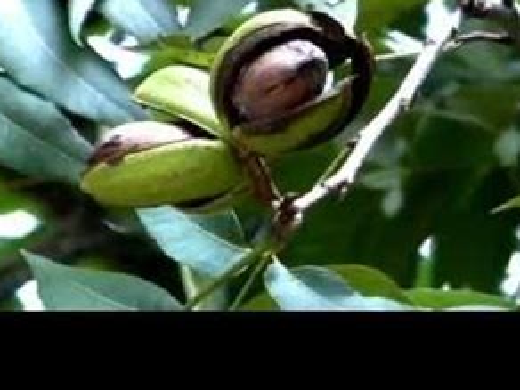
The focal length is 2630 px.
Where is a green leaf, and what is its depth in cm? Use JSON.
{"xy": [41, 45], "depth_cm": 85.6}
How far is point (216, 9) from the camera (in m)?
0.907
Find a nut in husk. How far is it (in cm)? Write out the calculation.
Pixel: (162, 170)
Edge pixels: (91, 164), (244, 175)
Span in the image = sqrt((244 - 91)^2 + (175 - 164)^2) = 153 px
Physical span ≈ 4.3 cm
Distance from the camera = focal length * physical span / span in the image = 2630 * 4.3 / 153 = 73.9 cm
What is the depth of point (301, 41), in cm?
74.8
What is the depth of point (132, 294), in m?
0.768
